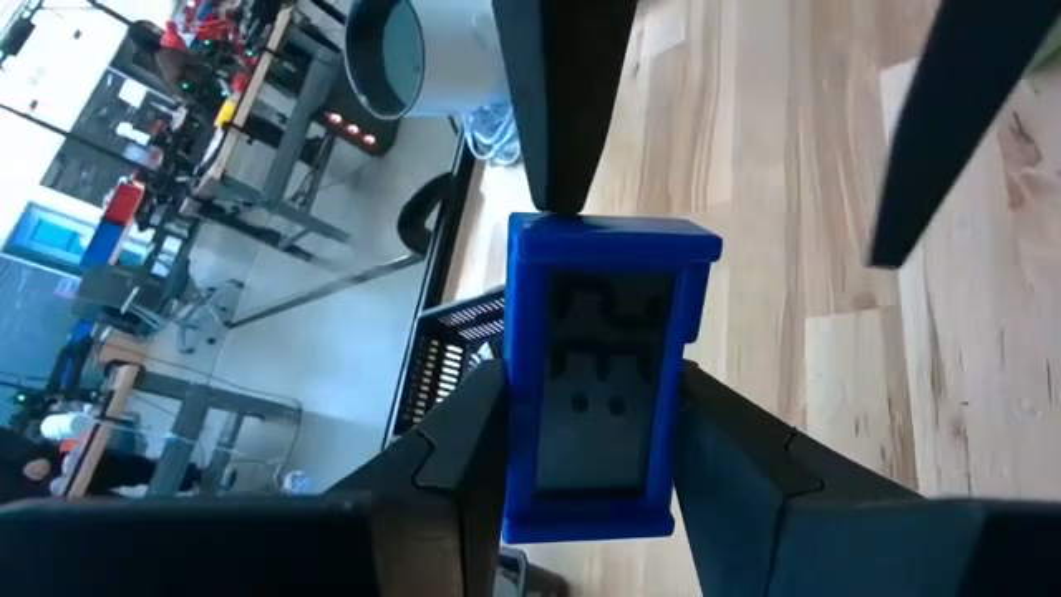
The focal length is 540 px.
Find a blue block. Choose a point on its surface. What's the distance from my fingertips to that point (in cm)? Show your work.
Where the fingertips would meet: pixel (583, 396), depth ~ 11.0 cm
Blue block: pixel (605, 289), depth ~ 9.0 cm
Ahead = object depth - fingertip depth = 9.0 - 11.0 = -2.0 cm
Right of the fingertips ~ 0.2 cm
Down from the fingertips ~ -2.1 cm
Total distance = sqrt(ahead**2 + right**2 + down**2) = sqrt((-2.0)**2 + 0.2**2 + (-2.1)**2) = 2.9 cm
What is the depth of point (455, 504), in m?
0.06
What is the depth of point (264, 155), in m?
3.28
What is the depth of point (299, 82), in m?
3.42
